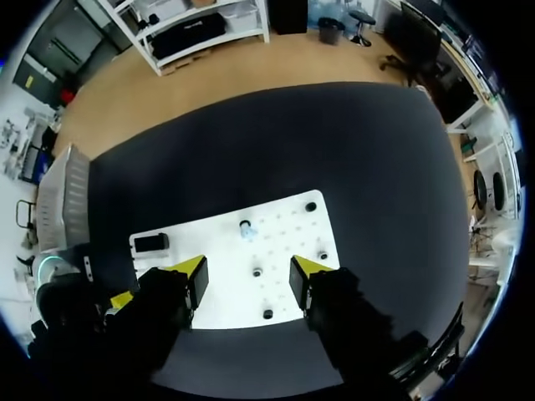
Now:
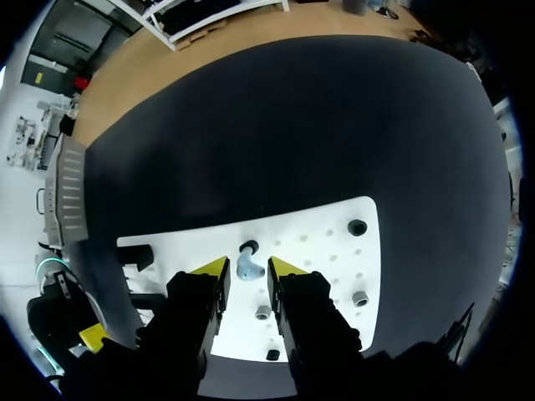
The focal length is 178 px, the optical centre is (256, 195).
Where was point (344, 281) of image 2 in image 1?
[309, 244]
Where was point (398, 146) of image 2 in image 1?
[336, 158]
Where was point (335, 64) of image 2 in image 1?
[296, 107]
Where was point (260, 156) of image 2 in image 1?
[248, 169]
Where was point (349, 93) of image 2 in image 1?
[304, 127]
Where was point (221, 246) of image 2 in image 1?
[225, 227]
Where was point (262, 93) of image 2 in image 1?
[249, 129]
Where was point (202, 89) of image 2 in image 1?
[206, 123]
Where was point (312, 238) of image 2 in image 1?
[283, 216]
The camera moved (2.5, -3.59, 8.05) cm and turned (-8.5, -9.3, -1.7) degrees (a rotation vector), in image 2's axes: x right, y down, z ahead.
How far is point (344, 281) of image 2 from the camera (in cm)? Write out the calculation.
In image 1: (309, 244)
Lens distortion: too large to triangulate
Depth ≈ 11.5 cm
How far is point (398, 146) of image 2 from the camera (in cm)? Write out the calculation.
In image 1: (336, 158)
Lens distortion: too large to triangulate
Depth ≈ 11.0 cm
